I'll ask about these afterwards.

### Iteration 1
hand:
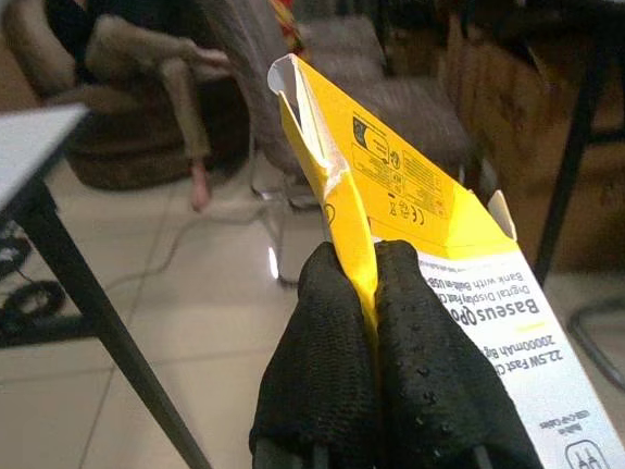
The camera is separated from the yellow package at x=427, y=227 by 0.142 m.
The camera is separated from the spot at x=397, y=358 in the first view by 0.062 m.

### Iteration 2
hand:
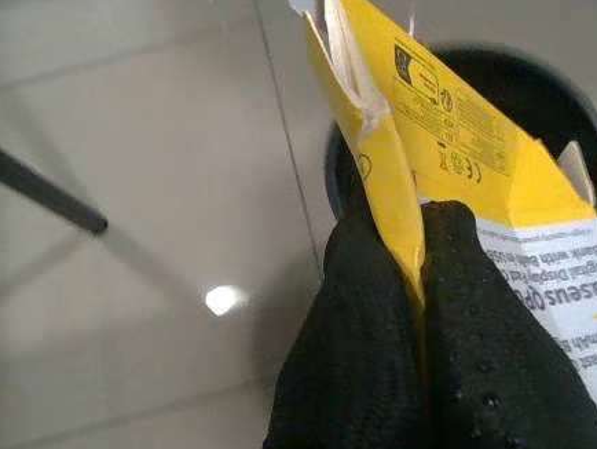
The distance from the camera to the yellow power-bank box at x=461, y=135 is 0.138 m.
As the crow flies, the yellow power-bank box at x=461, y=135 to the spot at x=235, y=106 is 0.755 m.
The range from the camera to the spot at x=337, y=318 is 0.067 m.

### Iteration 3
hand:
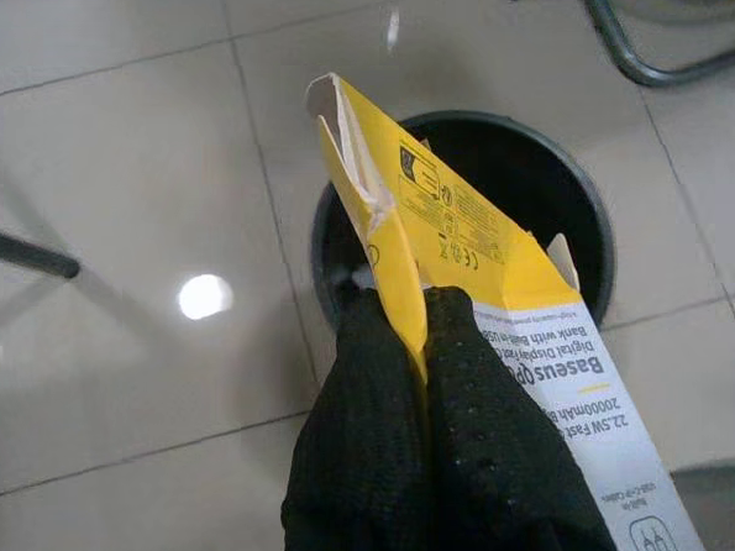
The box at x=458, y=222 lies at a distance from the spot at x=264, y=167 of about 0.611 m.
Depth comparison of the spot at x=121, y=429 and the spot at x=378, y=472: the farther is the spot at x=121, y=429.
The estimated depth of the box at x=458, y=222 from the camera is 0.146 m.
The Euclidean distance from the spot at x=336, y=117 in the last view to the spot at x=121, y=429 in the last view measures 0.672 m.
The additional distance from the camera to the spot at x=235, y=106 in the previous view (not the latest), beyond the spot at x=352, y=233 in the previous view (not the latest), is 0.783 m.
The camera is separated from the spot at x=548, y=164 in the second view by 0.156 m.
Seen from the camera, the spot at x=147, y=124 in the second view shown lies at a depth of 0.879 m.
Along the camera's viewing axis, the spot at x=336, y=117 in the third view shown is 0.112 m out.
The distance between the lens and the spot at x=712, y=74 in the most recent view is 0.746 m.
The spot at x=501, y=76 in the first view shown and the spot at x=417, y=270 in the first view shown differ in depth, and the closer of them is the spot at x=417, y=270 in the first view shown.
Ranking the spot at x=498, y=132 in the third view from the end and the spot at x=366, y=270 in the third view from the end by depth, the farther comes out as the spot at x=498, y=132 in the third view from the end.
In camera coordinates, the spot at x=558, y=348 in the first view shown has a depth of 0.122 m.
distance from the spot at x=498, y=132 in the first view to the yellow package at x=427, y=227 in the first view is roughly 1.060 m
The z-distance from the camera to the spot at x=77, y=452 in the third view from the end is 0.924 m.
